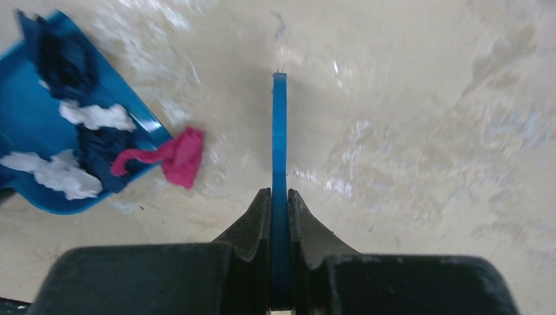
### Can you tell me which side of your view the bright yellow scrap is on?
The bright scrap is pink rather than yellow, and it is on the left side.

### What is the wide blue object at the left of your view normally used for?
Collecting swept-up debris

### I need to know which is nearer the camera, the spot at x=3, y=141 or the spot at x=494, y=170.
The spot at x=3, y=141

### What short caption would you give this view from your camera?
Gripper beside a dustpan of scraps

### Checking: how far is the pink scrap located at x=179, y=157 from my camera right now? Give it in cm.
Approximately 22.3 cm

